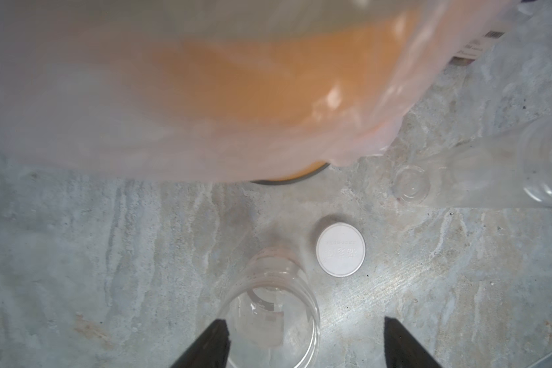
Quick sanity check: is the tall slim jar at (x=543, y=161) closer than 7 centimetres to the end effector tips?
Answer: No.
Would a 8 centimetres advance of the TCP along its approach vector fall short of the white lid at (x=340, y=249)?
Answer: Yes.
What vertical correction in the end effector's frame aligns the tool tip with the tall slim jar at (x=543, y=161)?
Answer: 5.0 centimetres up.
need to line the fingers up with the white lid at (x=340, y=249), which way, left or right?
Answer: Right.
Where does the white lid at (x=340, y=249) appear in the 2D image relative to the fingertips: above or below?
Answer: Above.
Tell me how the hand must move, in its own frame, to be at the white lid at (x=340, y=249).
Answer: 4.3 centimetres right, then 8.5 centimetres down, then 15.9 centimetres forward.
